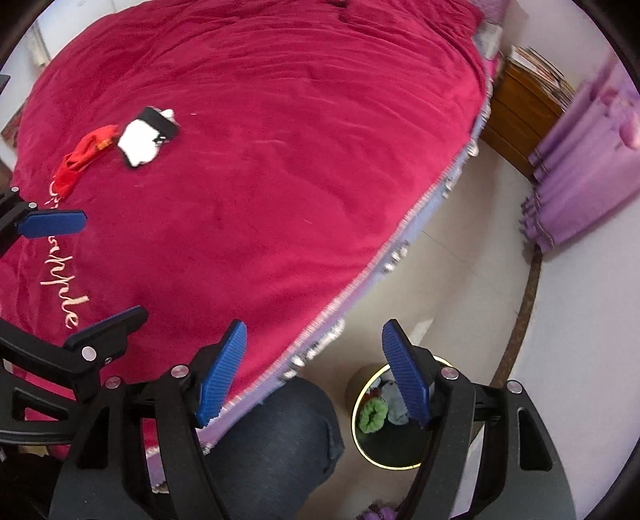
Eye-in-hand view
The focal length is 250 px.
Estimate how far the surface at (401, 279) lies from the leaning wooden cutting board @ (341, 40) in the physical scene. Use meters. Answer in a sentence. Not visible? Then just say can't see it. can't see it
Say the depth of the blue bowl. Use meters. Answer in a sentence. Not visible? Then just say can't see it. can't see it
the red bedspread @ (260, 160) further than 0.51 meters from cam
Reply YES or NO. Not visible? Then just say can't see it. NO
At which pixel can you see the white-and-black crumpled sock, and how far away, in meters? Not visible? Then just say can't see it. (146, 138), 0.192 meters
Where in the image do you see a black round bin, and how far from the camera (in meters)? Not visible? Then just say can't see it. (354, 424), 0.355 meters
